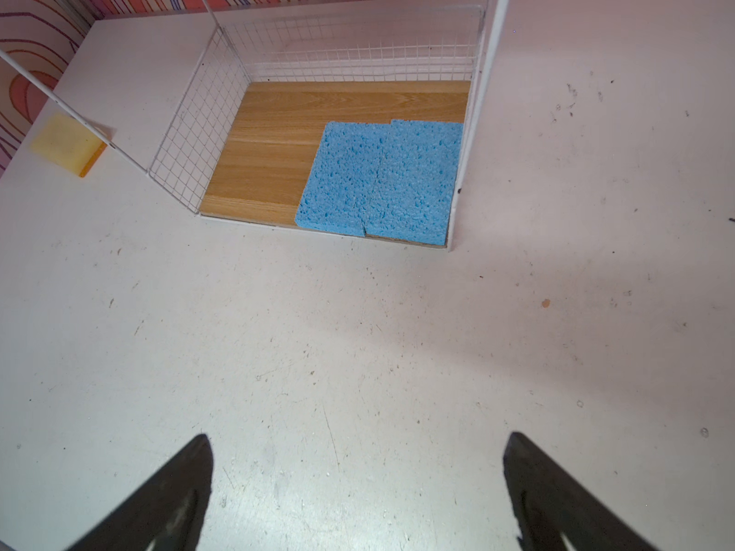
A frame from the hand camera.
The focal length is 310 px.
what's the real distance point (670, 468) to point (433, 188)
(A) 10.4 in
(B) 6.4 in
A
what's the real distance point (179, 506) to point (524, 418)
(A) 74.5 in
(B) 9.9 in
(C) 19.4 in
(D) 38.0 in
B
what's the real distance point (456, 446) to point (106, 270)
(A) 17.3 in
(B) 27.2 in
A
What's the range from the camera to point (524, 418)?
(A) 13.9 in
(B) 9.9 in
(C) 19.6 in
B
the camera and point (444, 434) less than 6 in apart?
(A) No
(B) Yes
A
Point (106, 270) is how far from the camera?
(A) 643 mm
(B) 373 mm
B
